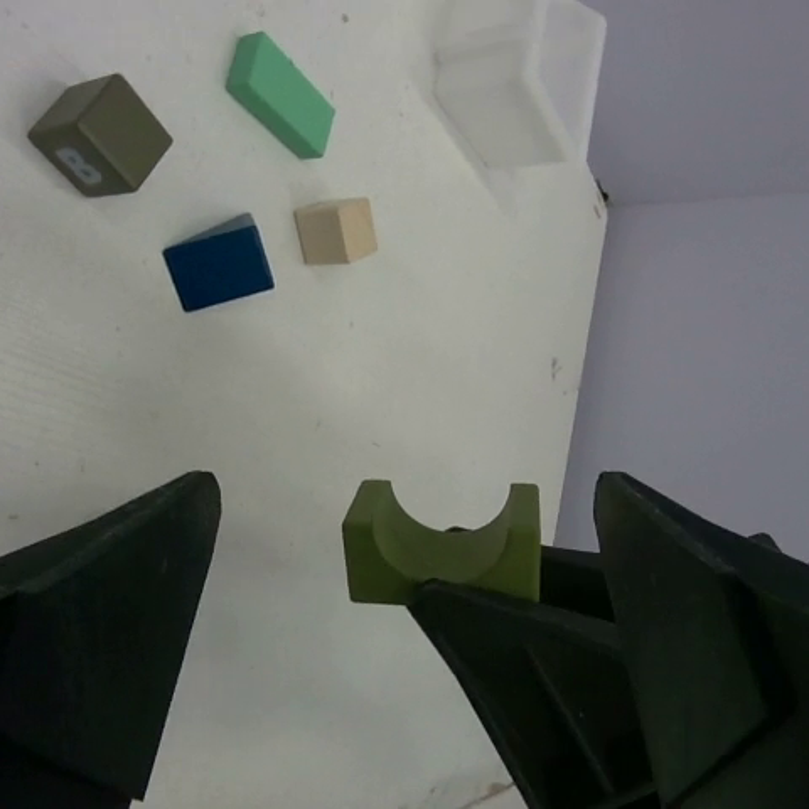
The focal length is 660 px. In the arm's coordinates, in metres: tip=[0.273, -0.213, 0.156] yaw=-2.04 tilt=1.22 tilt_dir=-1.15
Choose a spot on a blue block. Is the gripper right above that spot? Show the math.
Blue block: pixel (216, 268)
Going straight down, the gripper lands at: (7, 471)
Gap right in the picture ≈ 0.080 m
Gap up in the picture ≈ 0.082 m
Picture right, in the arm's axes = (cos(yaw), sin(yaw)) = (cos(-2.04), sin(-2.04)) = (-0.452, -0.892)
Picture up, in the arm's axes = (-sin(yaw), cos(yaw)) = (0.892, -0.452)
Move = gap right × picture right + gap up × picture up = 0.080 × (-0.452, -0.892) + 0.082 × (0.892, -0.452) = (0.037, -0.108) m
Goal = tip + move = (0.273, -0.213) + (0.037, -0.108) = (0.310, -0.321) m
Distance to move = √(0.037² + (-0.108)²) = 0.114 m
Lined up (within 0.02 m)? 0.114 ≥ 0.02, so no
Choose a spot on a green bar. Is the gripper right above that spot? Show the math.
Green bar: pixel (265, 83)
Going straight down, the gripper lands at: (7, 471)
Gap right in the picture ≈ 0.103 m
Gap up in the picture ≈ 0.170 m
Picture right, in the arm's axes = (cos(yaw), sin(yaw)) = (cos(-2.04), sin(-2.04)) = (-0.452, -0.892)
Picture up, in the arm's axes = (-sin(yaw), cos(yaw)) = (0.892, -0.452)
Move = gap right × picture right + gap up × picture up = 0.103 × (-0.452, -0.892) + 0.170 × (0.892, -0.452) = (0.105, -0.169) m
Goal = tip + move = (0.273, -0.213) + (0.105, -0.169) = (0.378, -0.382) m
Distance to move = √(0.105² + (-0.169)²) = 0.199 m
Lined up (within 0.02 m)? 0.199 ≥ 0.02, so no
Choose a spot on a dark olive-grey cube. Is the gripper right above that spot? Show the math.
Dark olive-grey cube: pixel (100, 133)
Going straight down, the gripper lands at: (7, 471)
Gap right in the picture ≈ 0.014 m
Gap up in the picture ≈ 0.115 m
Picture right, in the arm's axes = (cos(yaw), sin(yaw)) = (cos(-2.04), sin(-2.04)) = (-0.452, -0.892)
Picture up, in the arm's axes = (-sin(yaw), cos(yaw)) = (0.892, -0.452)
Move = gap right × picture right + gap up × picture up = 0.014 × (-0.452, -0.892) + 0.115 × (0.892, -0.452) = (0.096, -0.064) m
Goal = tip + move = (0.273, -0.213) + (0.096, -0.064) = (0.369, -0.277) m
Distance to move = √(0.096² + (-0.064)²) = 0.115 m
Lined up (within 0.02 m)? 0.115 ≥ 0.02, so no
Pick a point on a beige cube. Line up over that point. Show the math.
Beige cube: pixel (336, 231)
Going straight down, the gripper lands at: (7, 471)
Gap right in the picture ≈ 0.148 m
Gap up in the picture ≈ 0.110 m
Picture right, in the arm's axes = (cos(yaw), sin(yaw)) = (cos(-2.04), sin(-2.04)) = (-0.452, -0.892)
Picture up, in the arm's axes = (-sin(yaw), cos(yaw)) = (0.892, -0.452)
Move = gap right × picture right + gap up × picture up = 0.148 × (-0.452, -0.892) + 0.110 × (0.892, -0.452) = (0.031, -0.182) m
Goal = tip + move = (0.273, -0.213) + (0.031, -0.182) = (0.304, -0.395) m
Distance to move = √(0.031² + (-0.182)²) = 0.185 m
Lined up before the move (within 0.02 m)? 0.185 ≥ 0.02, so no
